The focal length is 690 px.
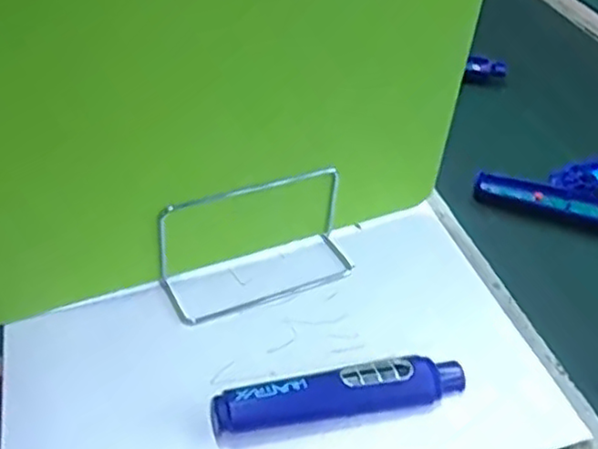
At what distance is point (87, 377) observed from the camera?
457 mm

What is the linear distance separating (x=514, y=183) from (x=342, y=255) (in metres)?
0.207

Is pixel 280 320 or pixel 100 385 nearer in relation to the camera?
pixel 100 385

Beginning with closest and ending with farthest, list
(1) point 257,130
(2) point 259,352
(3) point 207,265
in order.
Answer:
(2) point 259,352
(3) point 207,265
(1) point 257,130

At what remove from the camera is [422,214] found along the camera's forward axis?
0.625 meters

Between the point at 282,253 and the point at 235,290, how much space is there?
59mm

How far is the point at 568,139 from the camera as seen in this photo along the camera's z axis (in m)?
1.105

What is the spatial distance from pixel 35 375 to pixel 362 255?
0.271 meters

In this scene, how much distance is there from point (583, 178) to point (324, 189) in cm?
30.8

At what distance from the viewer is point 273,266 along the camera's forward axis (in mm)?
567

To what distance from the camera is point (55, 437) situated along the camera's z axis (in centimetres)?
42.9

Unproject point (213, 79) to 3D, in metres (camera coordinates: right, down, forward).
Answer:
(-0.070, -0.119, 0.566)

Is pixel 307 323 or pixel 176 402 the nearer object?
pixel 176 402

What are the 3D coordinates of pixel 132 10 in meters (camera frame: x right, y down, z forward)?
(-0.107, -0.137, 0.441)

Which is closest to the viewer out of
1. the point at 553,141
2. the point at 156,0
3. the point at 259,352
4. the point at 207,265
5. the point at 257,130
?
the point at 156,0

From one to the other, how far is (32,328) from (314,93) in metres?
0.307

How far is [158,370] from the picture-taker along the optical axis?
47.1 centimetres

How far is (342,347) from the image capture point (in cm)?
50.5

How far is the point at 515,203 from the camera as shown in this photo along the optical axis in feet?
2.226

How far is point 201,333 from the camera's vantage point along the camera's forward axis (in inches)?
19.96

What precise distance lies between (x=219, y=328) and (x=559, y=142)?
79.6 centimetres

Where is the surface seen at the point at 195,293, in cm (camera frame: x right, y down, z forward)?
(-8.0, 5.3, 53.3)

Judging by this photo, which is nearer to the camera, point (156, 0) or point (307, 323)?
point (156, 0)
